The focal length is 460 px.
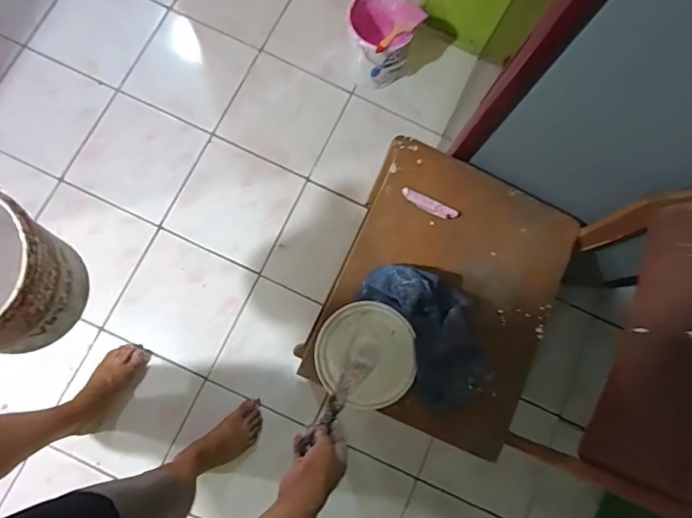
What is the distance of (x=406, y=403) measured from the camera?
0.800m

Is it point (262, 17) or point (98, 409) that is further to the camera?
point (262, 17)

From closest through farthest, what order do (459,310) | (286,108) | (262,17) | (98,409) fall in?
(459,310)
(98,409)
(286,108)
(262,17)

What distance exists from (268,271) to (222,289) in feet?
0.434

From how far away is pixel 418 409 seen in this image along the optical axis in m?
0.801

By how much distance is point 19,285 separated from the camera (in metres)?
0.465

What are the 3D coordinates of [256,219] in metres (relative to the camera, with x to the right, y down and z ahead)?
(-0.251, -0.112, 1.284)

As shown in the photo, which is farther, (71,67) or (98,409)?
(71,67)

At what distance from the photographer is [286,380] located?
1.201 meters

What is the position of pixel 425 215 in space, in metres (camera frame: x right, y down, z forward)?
(0.152, -0.083, 0.878)

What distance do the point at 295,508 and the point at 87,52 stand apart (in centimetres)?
143.8

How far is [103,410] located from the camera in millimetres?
1122

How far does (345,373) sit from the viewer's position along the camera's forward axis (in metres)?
0.725

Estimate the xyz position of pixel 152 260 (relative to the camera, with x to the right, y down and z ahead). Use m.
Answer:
(-0.527, 0.004, 1.246)

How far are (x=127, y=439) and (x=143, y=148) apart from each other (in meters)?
0.780

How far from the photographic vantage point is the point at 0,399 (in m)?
1.169

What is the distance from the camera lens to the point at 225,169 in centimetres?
131.6

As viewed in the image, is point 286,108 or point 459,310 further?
point 286,108

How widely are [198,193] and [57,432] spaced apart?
2.204 ft

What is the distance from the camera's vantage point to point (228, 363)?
1.213 m

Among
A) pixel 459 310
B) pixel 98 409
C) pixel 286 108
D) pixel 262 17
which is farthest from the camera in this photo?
pixel 262 17

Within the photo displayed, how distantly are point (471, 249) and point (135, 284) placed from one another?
0.883m

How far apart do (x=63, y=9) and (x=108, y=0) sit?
5.08 inches
